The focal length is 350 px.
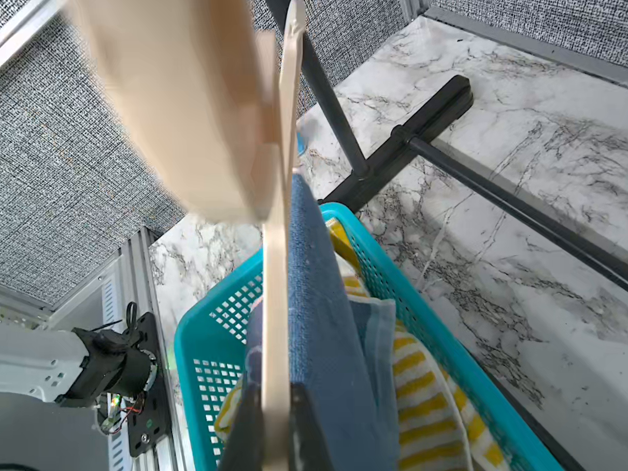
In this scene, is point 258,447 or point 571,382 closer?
point 258,447

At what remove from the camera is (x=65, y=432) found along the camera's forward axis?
1.868 ft

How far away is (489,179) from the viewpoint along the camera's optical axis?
0.469m

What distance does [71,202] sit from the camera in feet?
2.092

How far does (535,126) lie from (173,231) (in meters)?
0.633

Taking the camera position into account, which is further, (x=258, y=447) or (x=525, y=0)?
(x=525, y=0)

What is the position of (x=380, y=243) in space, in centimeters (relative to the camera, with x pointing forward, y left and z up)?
(49.2, -8.8, -0.8)

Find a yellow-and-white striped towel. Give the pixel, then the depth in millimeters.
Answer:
(431, 420), 296 millimeters

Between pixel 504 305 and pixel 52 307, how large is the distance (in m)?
0.891

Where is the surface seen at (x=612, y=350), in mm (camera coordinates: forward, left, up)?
(351, -264, -94)

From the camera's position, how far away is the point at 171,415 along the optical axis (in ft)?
1.650

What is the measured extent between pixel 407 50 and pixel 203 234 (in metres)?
0.503

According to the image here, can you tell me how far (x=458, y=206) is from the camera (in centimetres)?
47.1

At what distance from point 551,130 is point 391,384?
37.2 centimetres

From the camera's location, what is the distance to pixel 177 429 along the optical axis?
489mm

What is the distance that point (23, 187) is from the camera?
22.77 inches

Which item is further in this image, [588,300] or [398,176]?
[398,176]

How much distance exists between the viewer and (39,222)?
2.066 feet
